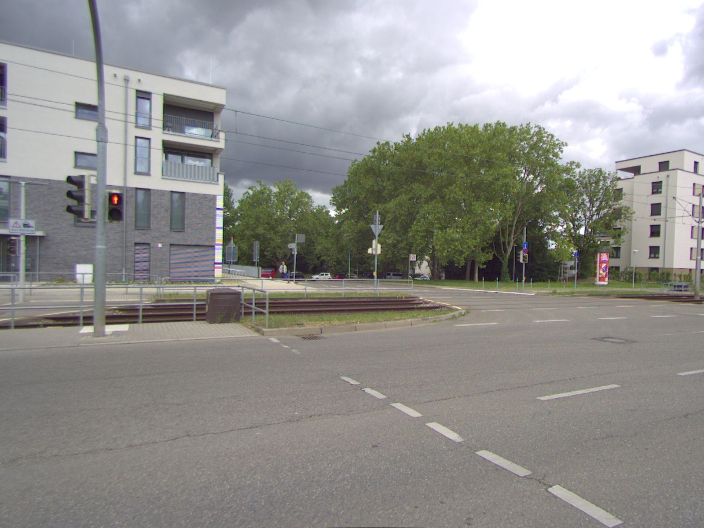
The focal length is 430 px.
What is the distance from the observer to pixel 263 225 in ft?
241

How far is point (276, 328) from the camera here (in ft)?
31.5

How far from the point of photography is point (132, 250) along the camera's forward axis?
28.8m

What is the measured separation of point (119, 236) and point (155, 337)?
2262 centimetres

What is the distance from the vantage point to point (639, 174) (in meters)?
59.5

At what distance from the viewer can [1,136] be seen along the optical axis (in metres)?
26.8

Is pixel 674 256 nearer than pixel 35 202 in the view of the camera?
No

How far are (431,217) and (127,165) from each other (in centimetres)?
2677

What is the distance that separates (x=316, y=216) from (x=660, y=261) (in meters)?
53.5

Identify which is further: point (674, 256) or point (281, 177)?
point (281, 177)

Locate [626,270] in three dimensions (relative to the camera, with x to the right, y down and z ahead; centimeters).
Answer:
(3708, 80, 5643)

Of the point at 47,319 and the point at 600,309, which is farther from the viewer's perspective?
the point at 600,309

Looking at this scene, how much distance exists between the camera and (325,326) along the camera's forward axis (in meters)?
10.1

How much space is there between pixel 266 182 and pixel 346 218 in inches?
1128

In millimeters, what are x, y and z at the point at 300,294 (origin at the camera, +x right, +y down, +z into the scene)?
(-2365, 1366, 20274)

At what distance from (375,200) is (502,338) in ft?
162

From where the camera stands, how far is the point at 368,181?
55.9 meters

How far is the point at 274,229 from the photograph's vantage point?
8057 cm

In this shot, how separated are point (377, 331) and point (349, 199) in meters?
51.8

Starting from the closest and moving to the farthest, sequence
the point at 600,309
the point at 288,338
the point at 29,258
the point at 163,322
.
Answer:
the point at 288,338, the point at 163,322, the point at 600,309, the point at 29,258

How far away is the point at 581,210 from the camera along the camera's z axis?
2128 inches

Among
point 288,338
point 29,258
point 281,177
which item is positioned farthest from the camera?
point 281,177

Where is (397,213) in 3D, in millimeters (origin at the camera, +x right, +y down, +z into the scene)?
(5098, -5385, 48082)
